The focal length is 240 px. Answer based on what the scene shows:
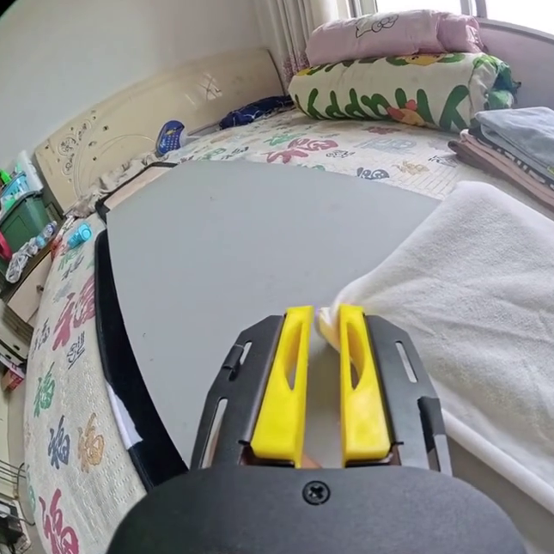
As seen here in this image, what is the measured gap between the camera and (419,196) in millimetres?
518

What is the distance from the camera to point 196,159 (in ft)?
5.18

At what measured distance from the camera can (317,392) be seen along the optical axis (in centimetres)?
26.7

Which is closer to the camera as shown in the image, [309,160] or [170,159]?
[309,160]

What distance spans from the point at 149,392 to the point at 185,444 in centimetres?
12.7

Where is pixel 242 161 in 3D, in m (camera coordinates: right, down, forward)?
(-0.185, -0.572, 1.141)

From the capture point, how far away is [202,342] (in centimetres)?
39.3

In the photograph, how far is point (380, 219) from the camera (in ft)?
1.59

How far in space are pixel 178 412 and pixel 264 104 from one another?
2986 millimetres

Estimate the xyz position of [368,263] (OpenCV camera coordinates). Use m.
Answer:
(0.157, -0.026, 0.400)

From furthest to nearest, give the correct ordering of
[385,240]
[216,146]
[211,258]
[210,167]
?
[216,146], [210,167], [211,258], [385,240]

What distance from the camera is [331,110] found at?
4.775 ft

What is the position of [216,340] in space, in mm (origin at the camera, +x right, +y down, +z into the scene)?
(-101, 101, 385)

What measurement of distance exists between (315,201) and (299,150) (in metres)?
0.54

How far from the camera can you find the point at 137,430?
31.8cm

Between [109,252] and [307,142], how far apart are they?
1.01 metres

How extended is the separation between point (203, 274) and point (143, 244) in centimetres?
42.0

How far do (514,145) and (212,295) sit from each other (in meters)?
0.96

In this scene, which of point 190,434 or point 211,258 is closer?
point 190,434

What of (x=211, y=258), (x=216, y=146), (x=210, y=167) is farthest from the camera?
(x=216, y=146)

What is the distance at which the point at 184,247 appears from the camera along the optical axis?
2.123ft

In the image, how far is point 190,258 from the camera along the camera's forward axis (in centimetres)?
59.4

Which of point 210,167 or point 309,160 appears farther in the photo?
point 210,167
